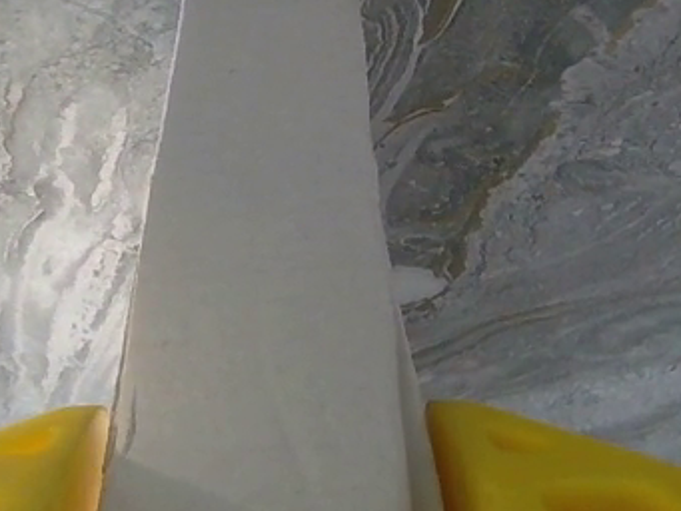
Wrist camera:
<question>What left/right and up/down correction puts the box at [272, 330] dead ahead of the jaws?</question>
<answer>0.1 centimetres to the right, 1.8 centimetres up</answer>
